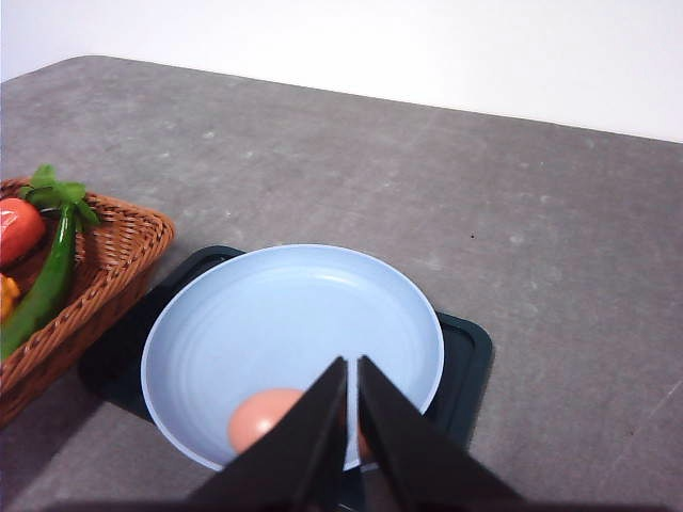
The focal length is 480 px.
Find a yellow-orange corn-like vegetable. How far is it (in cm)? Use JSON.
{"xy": [11, 290], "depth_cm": 35.0}
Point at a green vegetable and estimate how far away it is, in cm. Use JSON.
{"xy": [44, 301], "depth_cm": 34.6}
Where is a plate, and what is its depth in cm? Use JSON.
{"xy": [261, 322], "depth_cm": 36.7}
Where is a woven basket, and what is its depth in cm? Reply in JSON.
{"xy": [108, 290], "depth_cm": 31.9}
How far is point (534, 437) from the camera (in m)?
0.30
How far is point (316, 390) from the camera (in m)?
0.10
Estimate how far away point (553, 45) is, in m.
0.60
